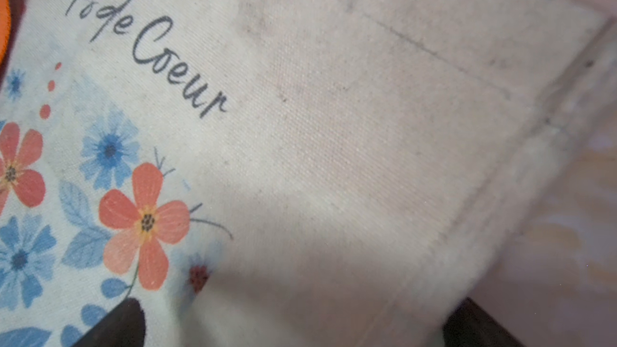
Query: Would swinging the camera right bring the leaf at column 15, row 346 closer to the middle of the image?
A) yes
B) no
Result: B)
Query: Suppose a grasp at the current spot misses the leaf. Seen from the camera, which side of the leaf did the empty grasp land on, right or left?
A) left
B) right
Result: B)
